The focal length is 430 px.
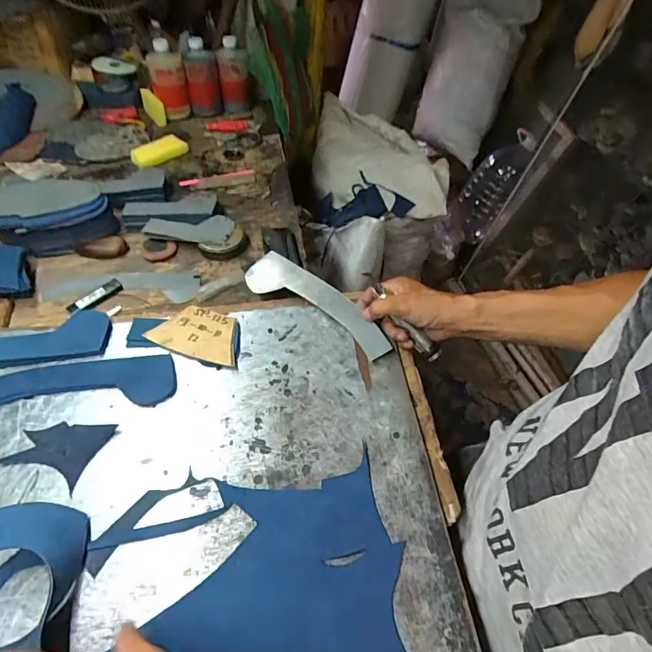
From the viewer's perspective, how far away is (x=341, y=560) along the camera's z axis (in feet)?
1.345

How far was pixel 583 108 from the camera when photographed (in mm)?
1395

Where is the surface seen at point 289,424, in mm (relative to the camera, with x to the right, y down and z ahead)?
(-43, 113, 495)

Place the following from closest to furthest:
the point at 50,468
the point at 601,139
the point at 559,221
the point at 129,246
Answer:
1. the point at 50,468
2. the point at 129,246
3. the point at 601,139
4. the point at 559,221

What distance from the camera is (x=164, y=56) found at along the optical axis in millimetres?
872

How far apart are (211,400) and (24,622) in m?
0.250

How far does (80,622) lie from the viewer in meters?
0.372

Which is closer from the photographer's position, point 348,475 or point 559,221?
point 348,475

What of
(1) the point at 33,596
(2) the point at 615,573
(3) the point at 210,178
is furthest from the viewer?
(3) the point at 210,178

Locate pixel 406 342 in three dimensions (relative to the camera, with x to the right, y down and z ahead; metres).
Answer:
(0.101, 0.020, 0.538)

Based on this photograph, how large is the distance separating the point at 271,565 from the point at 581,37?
1.741m

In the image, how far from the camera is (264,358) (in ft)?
1.795

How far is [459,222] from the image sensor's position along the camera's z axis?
1715mm

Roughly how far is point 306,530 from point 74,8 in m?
1.090

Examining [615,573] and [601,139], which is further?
[601,139]

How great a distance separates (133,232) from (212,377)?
328mm

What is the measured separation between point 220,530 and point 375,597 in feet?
0.525

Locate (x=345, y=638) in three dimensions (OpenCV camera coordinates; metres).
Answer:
(0.017, 0.271, 0.372)

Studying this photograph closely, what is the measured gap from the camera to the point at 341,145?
121.9 cm

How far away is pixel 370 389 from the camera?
52.1 centimetres

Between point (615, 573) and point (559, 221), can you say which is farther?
point (559, 221)

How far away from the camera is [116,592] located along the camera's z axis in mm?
386

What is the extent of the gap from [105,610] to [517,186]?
1.688m
